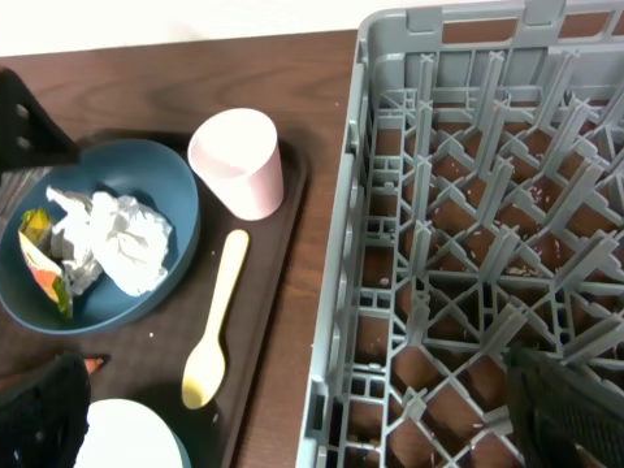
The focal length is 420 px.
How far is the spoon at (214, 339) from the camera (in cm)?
35.5
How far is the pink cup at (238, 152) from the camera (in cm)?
37.0
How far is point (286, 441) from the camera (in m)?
0.310
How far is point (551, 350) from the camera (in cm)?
29.6
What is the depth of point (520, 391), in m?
0.090
